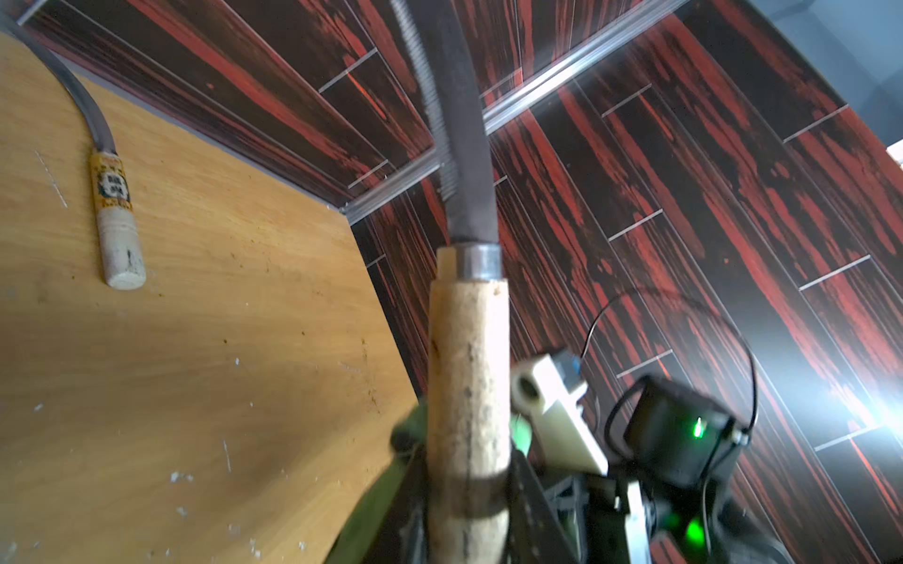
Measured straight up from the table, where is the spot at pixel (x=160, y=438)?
0in
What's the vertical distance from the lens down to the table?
12in
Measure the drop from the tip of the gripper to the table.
10in
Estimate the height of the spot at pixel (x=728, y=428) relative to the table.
15in
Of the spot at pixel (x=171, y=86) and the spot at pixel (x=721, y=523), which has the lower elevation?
the spot at pixel (x=171, y=86)
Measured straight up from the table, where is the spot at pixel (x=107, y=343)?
0in
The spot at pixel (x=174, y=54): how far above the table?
3in
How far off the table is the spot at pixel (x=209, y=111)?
1in
